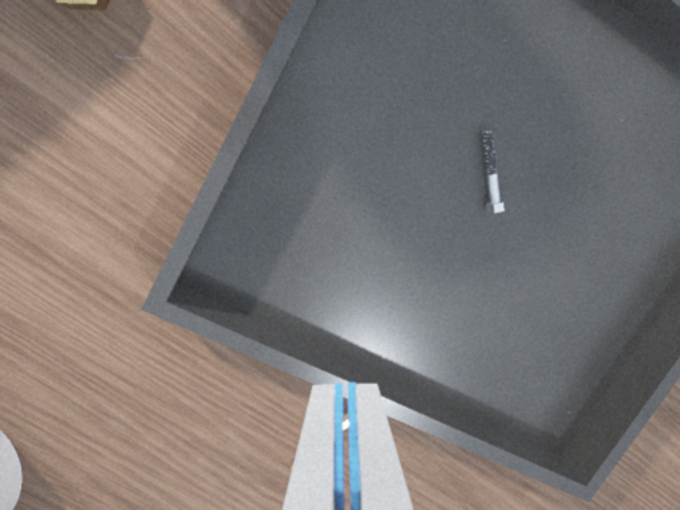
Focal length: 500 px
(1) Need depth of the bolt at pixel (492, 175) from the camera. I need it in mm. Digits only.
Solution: 188
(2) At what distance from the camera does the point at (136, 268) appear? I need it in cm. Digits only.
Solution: 18.8
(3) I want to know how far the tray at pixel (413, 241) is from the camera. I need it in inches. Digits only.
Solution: 7.7
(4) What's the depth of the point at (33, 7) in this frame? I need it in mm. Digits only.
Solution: 162
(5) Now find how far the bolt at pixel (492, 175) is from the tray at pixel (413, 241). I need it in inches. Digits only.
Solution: 1.5
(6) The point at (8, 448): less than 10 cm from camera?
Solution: no
